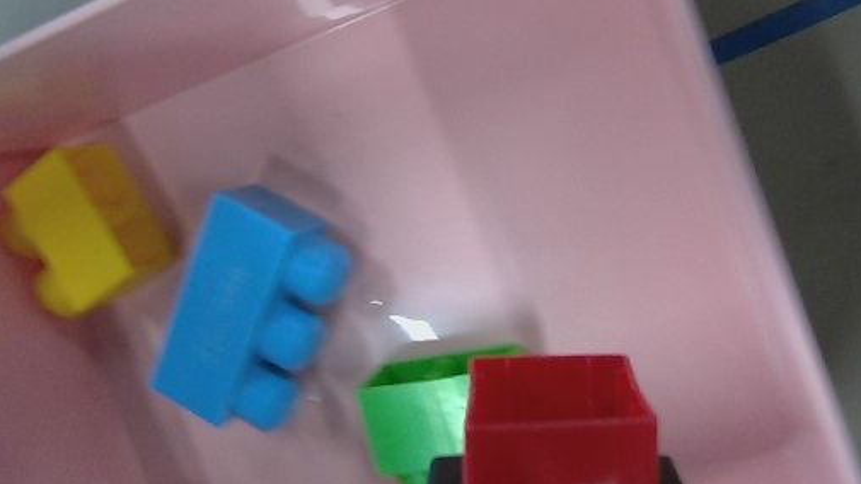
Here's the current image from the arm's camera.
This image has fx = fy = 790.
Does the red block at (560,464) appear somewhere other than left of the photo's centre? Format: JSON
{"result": "yes"}
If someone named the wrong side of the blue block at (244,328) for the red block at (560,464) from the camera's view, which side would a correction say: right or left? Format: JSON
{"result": "right"}
